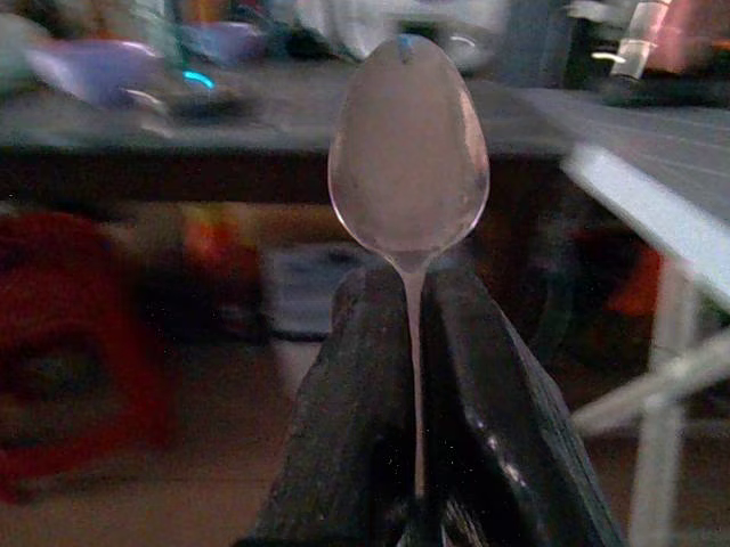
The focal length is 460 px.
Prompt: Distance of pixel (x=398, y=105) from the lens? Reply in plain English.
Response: I'd say 0.116 m.

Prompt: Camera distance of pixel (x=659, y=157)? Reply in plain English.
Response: Approximately 0.488 m.

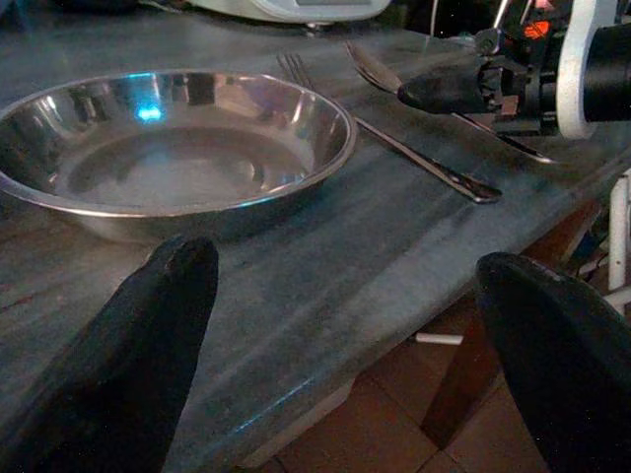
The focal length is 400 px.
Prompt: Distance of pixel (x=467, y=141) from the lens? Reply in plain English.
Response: I'd say 0.263 m.

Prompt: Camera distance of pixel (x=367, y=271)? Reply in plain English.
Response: Approximately 0.160 m.

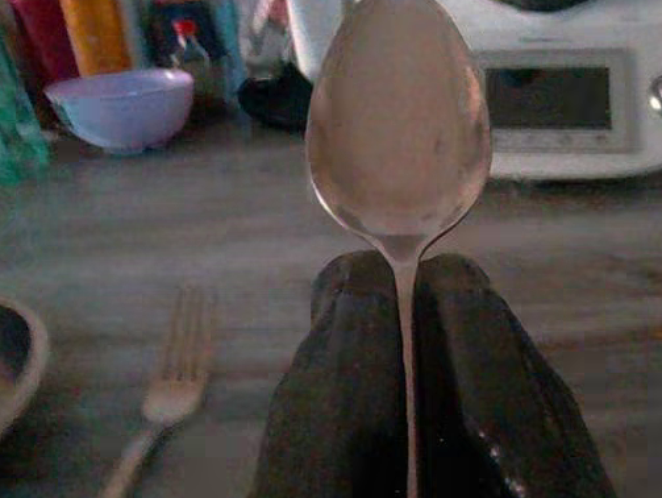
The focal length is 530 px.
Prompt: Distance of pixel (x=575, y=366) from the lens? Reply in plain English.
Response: I'd say 0.216 m.

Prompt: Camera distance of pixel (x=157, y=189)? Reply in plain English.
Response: Approximately 0.447 m.

